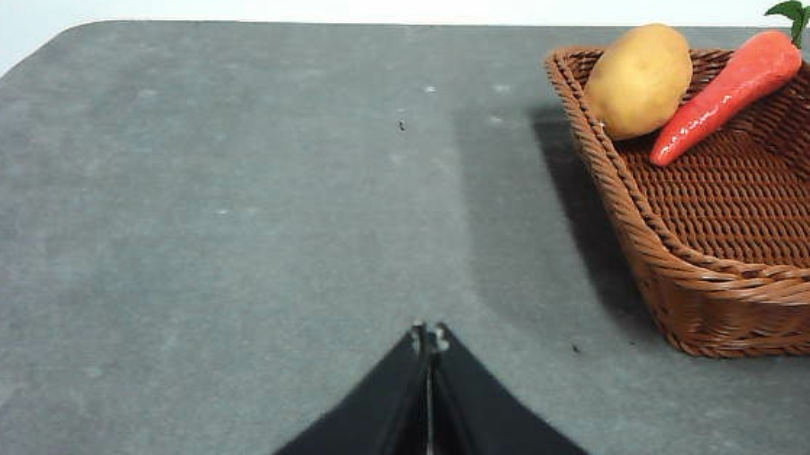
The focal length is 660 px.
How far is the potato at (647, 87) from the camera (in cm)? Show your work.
True size ≈ 6.2 cm
Edges: (612, 44), (671, 116)
Size in the image = sqrt((671 - 612)^2 + (116 - 44)^2) = 93 px
Distance = focal length * true size / size in the image = 660 * 6.2 / 93 = 44.0 cm
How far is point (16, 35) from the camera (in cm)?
72.3
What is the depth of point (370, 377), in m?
0.105
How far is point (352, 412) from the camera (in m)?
0.093
